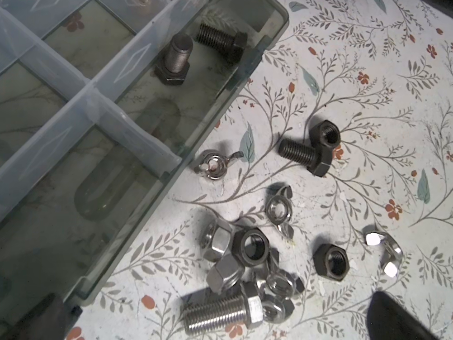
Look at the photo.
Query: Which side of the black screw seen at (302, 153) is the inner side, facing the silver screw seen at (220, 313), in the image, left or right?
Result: left
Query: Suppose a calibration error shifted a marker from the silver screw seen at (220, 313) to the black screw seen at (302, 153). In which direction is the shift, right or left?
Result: right
